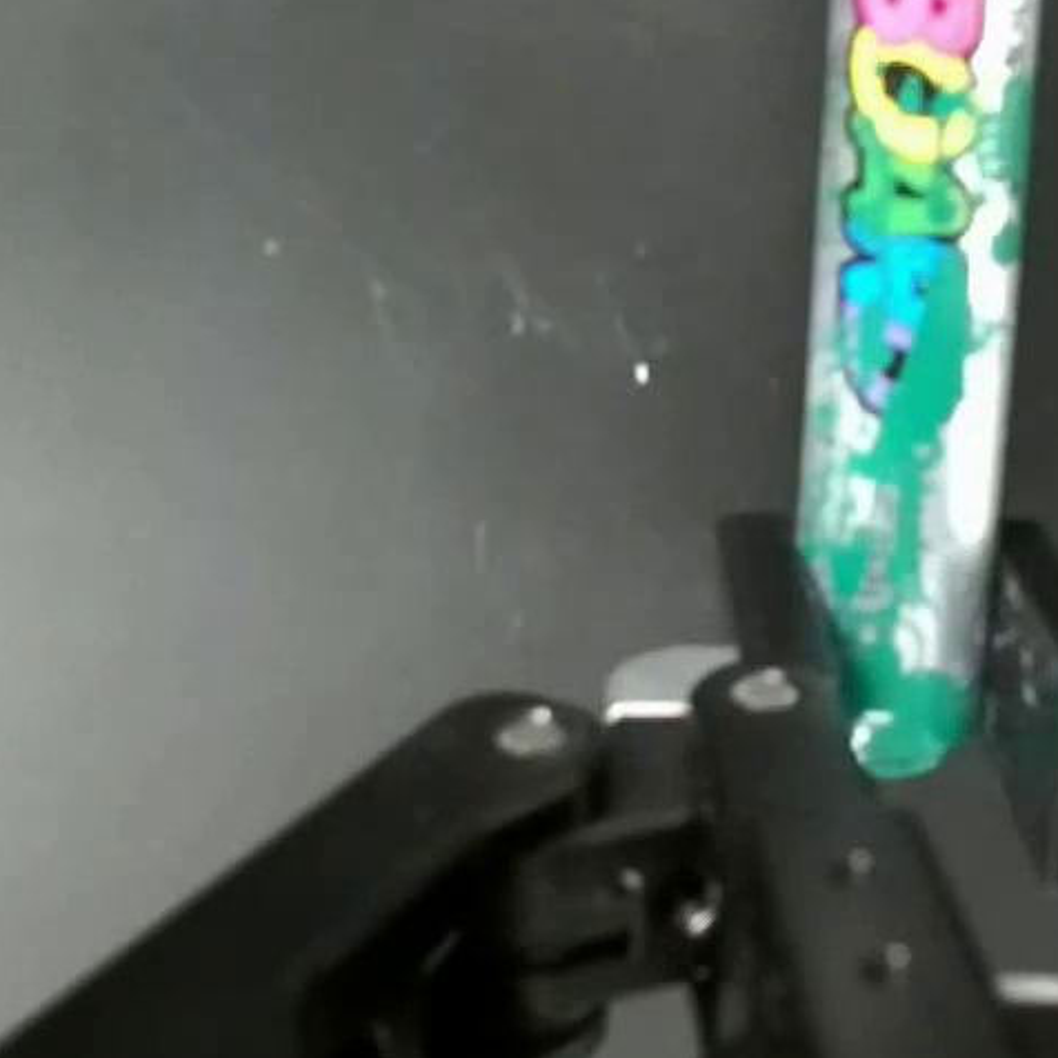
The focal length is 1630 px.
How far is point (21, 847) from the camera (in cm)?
21.0
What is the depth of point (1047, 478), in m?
0.185
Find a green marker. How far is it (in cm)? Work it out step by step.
Position in the image: (939, 145)
Edge pixels: (820, 194), (1021, 209)
Size in pixels = sqrt((1021 - 820)^2 + (209 - 194)^2) = 202 px
Actual size: about 1.8 cm
Distance from the camera = focal length * actual size / size in pixels = 1630 * 1.8 / 202 = 14.5 cm
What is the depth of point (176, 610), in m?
0.195
